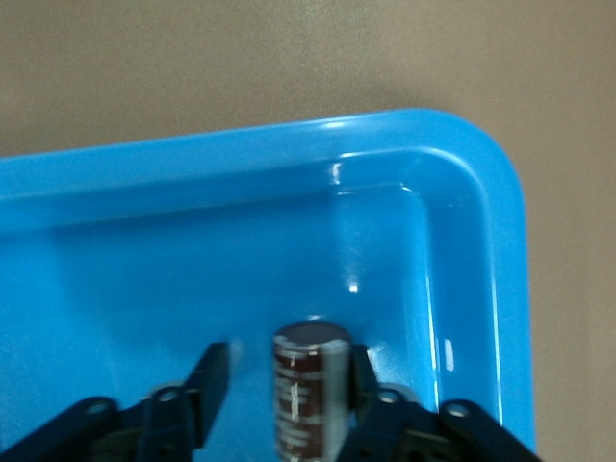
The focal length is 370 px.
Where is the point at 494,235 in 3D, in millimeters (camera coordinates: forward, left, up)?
(122, -60, 0)

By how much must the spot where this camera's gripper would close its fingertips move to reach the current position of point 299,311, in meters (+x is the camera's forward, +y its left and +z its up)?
(-0.010, -0.006, 0.031)

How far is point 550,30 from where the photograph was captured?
144 mm

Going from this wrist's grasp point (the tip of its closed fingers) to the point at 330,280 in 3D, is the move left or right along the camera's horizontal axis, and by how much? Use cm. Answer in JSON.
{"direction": "right", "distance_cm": 1.8}

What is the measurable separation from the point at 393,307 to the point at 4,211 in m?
0.15

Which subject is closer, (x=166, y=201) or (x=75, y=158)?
(x=75, y=158)

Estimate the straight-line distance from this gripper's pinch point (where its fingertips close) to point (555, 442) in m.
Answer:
0.12

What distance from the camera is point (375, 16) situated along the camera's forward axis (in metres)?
0.14

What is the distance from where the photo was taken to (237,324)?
15.5 centimetres

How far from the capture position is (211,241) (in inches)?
5.91

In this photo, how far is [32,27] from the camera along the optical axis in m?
0.14

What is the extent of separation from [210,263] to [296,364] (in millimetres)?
54

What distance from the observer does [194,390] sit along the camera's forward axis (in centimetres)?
12.1

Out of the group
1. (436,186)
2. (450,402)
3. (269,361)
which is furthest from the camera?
(269,361)

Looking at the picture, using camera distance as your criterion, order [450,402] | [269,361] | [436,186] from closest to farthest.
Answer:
1. [450,402]
2. [436,186]
3. [269,361]

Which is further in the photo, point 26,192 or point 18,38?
point 18,38

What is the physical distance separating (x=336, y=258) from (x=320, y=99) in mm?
63

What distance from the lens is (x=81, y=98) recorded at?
145 millimetres

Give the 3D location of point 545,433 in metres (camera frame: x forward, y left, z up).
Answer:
(0.165, -0.105, -0.089)

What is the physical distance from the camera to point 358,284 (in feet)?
0.50

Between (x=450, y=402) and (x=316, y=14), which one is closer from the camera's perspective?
(x=450, y=402)

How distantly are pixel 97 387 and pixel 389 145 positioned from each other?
15.3 centimetres

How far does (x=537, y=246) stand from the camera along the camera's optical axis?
15.5cm

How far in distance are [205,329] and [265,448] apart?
0.06 meters

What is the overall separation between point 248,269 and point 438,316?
0.08 metres

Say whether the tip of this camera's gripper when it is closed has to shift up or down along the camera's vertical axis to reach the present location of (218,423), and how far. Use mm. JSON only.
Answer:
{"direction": "down", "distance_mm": 19}

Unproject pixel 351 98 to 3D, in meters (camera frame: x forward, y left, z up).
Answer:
(0.146, -0.016, 0.054)
